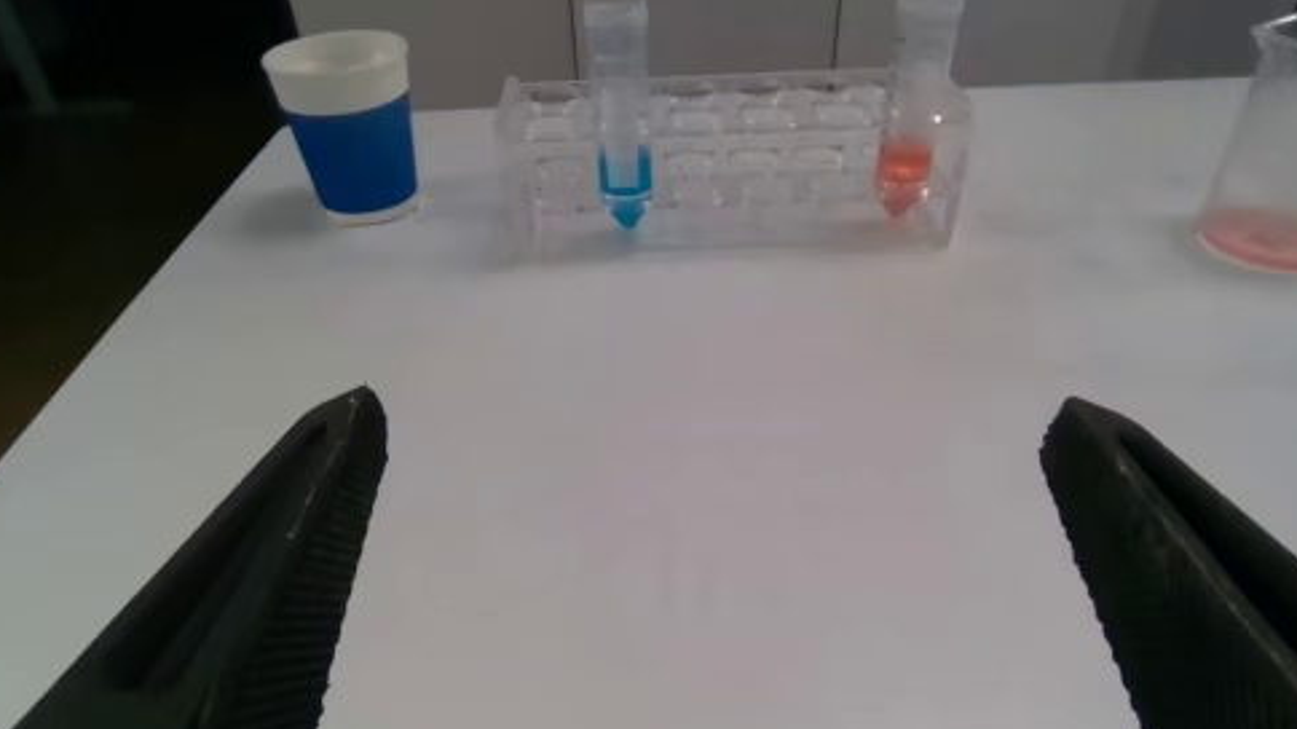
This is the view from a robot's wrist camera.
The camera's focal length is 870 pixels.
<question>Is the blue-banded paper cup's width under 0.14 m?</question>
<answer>yes</answer>
